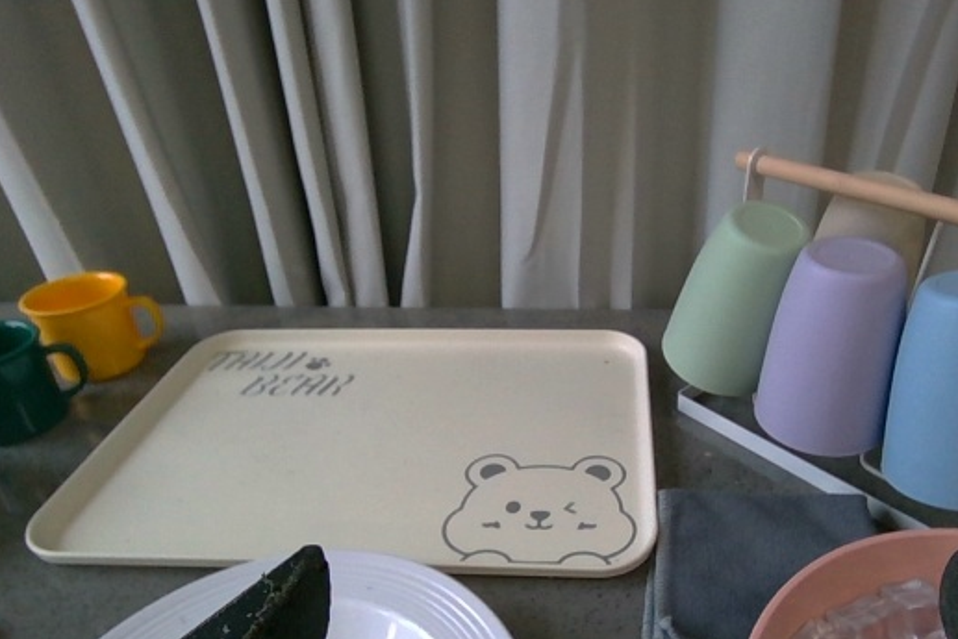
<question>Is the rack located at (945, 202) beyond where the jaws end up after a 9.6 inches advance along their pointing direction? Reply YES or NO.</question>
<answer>YES</answer>
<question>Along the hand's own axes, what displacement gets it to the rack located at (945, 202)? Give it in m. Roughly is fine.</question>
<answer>Move 0.20 metres right, 0.04 metres down and 0.34 metres forward.</answer>
